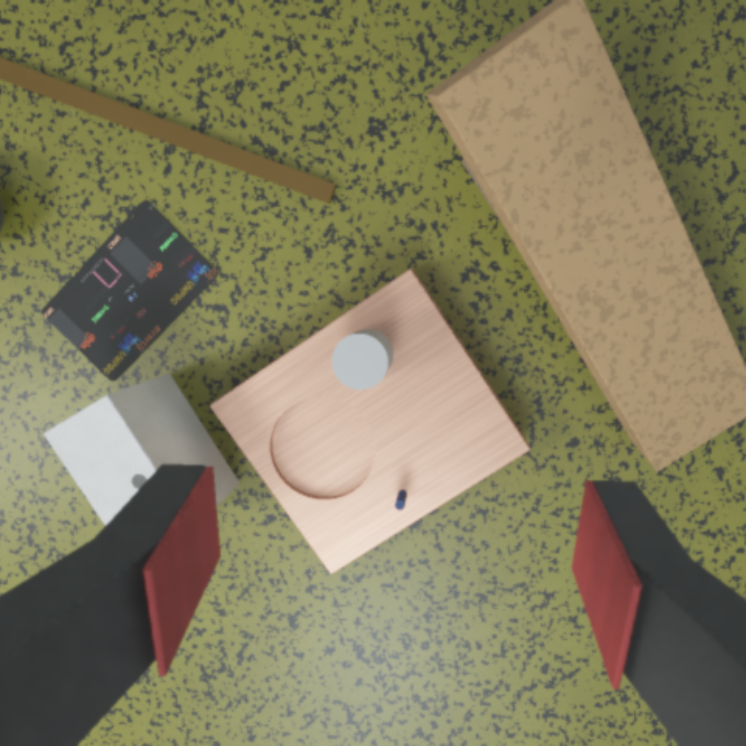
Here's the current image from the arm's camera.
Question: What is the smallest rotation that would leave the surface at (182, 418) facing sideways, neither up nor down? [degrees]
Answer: 0

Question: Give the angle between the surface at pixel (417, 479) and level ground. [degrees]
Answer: 0

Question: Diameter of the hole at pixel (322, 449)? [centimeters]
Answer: 5.4

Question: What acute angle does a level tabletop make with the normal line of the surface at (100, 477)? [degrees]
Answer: 90

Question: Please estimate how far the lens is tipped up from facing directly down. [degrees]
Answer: 11

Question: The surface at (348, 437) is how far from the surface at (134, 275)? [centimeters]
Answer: 14.3

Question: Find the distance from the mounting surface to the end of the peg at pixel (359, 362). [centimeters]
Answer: 2.8

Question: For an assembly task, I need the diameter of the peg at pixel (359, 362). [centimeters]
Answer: 2.6

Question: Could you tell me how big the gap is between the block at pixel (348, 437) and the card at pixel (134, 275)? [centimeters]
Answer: 4.7

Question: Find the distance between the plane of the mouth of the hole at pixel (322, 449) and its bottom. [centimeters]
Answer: 0.5

